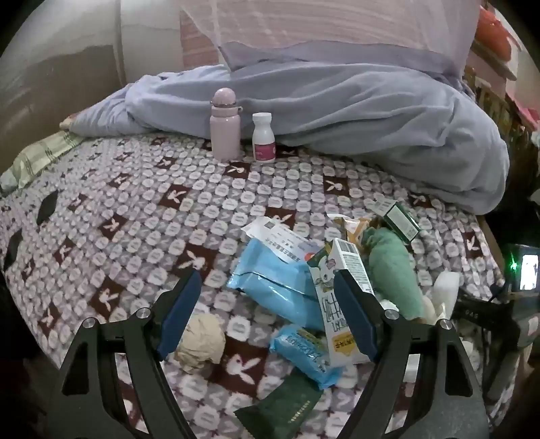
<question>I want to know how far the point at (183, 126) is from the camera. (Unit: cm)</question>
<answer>51.1</answer>
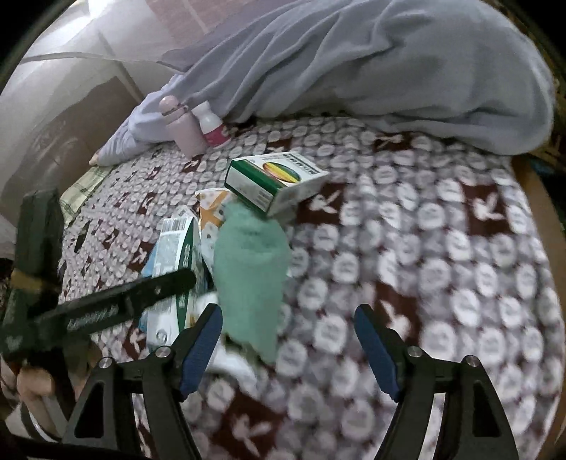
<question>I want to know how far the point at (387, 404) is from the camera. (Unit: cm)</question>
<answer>9.9</answer>
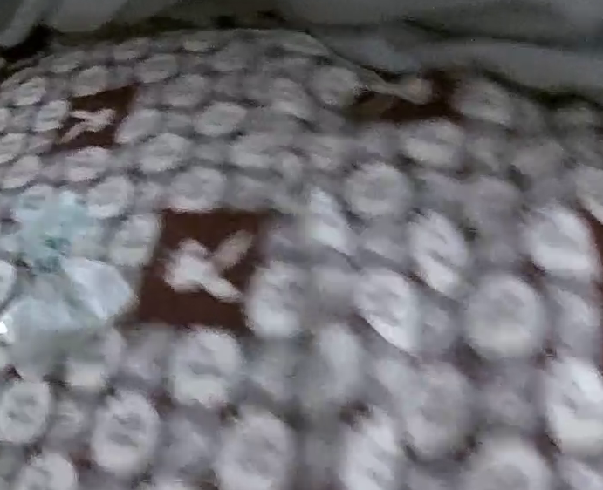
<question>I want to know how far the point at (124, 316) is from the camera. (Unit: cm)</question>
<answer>19.8</answer>
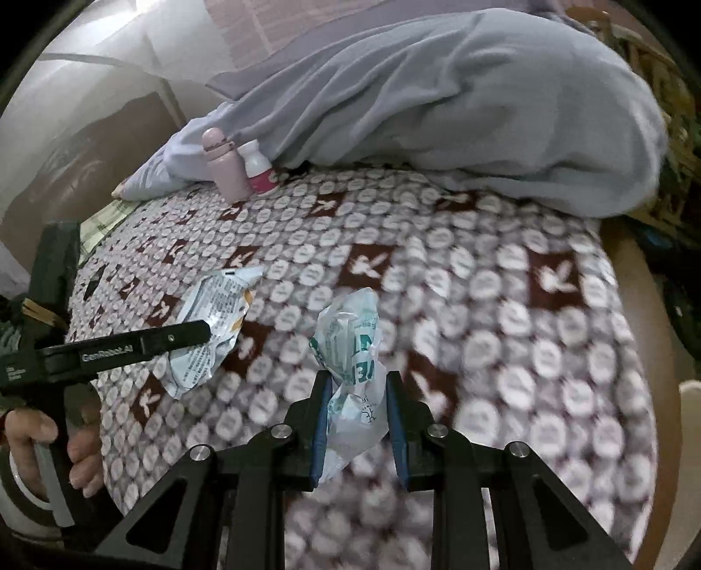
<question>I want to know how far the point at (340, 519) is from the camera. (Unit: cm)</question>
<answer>12.1</answer>
